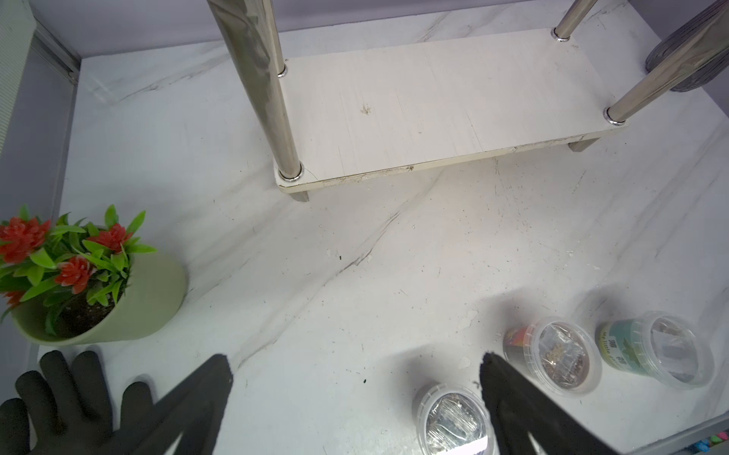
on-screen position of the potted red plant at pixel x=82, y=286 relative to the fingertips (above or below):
above
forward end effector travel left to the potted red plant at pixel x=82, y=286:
10.4 cm
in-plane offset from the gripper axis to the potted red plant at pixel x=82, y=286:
left 22.7 cm / down 5.0 cm
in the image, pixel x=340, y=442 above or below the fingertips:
below
